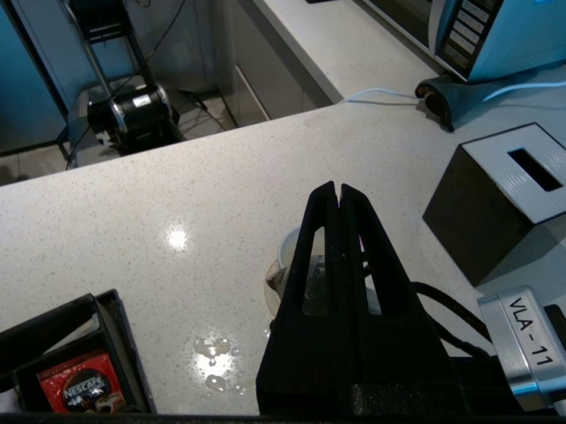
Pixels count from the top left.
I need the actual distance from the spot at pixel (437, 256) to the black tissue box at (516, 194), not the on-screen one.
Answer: I get 164 mm.
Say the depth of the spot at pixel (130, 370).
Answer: Depth: 402 mm.
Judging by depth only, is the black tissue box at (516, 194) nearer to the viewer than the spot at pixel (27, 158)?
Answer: Yes.
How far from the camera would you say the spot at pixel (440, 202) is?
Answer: About 527 mm.
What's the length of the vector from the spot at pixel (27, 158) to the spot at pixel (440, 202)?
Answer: Looks like 1796 mm.
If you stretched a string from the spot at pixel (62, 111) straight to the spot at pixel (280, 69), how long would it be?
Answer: I get 1112 mm.
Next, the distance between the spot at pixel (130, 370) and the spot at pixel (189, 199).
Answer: roughly 265 mm
